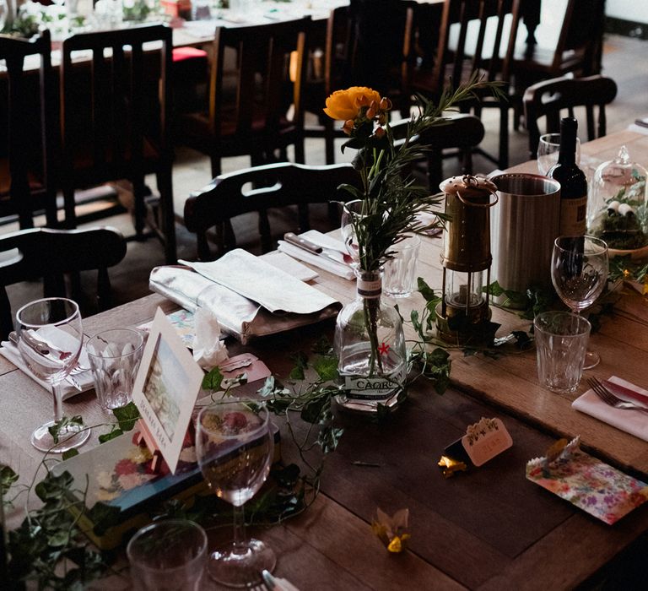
Query: Please give distance of the glass bottle vase at 370,349 from the brass lantern at 467,261. Answer in meters. Digits only.
Result: 0.2
Query: What depth would a depth sensor at the camera report for the wine glass at 236,481? Answer in meters. Digits only.
Result: 1.3
Query: The white napkin at 262,284 vs the illustrated table number card at 166,389: is the first one farther from the camera?
Result: yep
Query: Estimate how far from the lens the glass bottle vase is. Answer in meters. Digits only.
Result: 1.6
Query: How far is the brass lantern from where the picture was taken? Answer in meters. Digits only.
Result: 1.7
Query: Please tell me the depth of the surface at 12,372 as seen from the camera. Answer in meters. Digits only.
Result: 1.7
